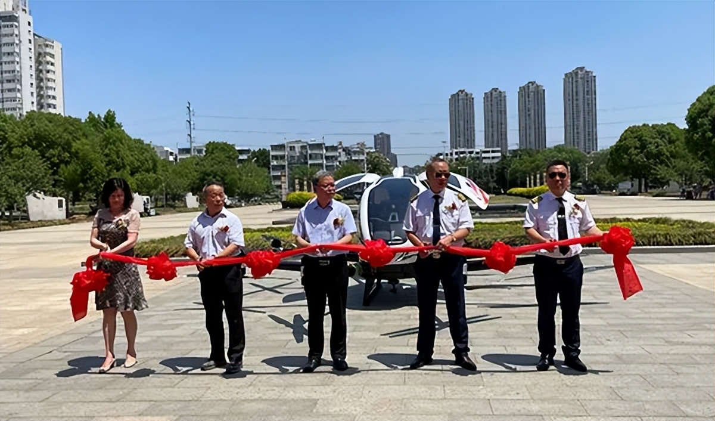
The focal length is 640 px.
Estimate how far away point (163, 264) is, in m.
6.285
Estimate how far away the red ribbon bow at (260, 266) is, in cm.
599.2
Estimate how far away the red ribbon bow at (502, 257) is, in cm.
589.5
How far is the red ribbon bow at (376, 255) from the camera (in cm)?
591.4
